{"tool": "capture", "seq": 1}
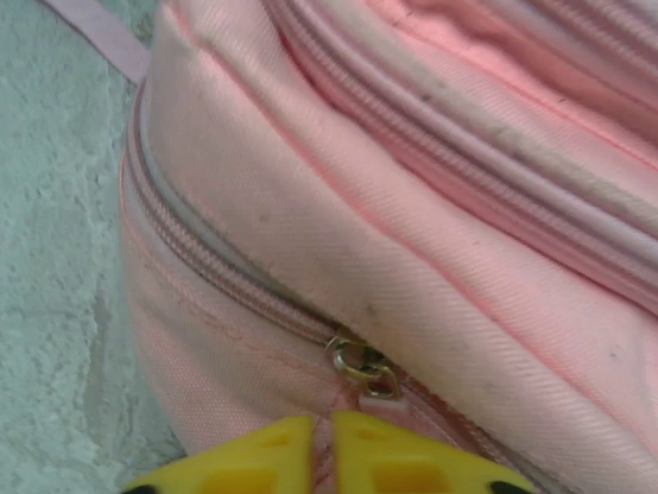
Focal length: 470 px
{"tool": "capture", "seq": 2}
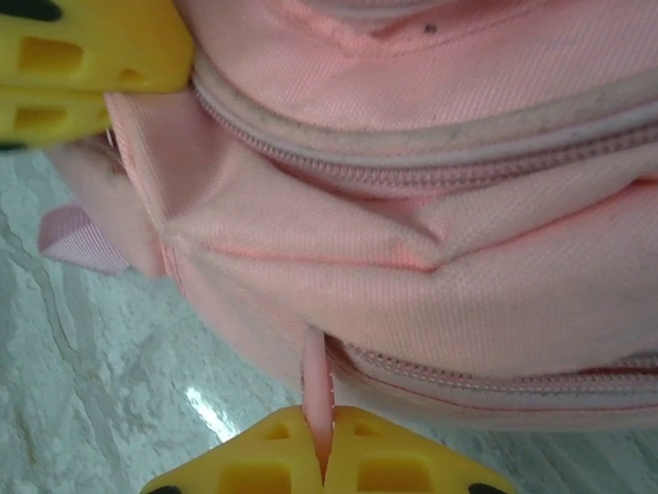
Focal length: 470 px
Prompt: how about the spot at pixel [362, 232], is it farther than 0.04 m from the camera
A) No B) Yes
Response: B

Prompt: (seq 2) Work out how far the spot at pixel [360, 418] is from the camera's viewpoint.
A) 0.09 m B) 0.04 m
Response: A

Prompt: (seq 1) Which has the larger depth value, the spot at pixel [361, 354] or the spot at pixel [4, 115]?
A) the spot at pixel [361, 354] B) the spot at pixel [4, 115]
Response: B

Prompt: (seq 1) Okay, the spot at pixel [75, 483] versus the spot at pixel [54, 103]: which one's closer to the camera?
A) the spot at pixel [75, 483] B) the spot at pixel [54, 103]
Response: A

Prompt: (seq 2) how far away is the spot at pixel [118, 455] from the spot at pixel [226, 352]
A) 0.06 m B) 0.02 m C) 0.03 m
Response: A

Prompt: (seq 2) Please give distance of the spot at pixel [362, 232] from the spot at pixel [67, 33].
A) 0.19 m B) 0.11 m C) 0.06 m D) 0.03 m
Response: C

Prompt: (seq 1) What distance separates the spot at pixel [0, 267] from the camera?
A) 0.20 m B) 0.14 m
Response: B

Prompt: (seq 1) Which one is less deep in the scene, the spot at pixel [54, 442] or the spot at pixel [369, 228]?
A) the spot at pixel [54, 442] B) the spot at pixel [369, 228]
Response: B

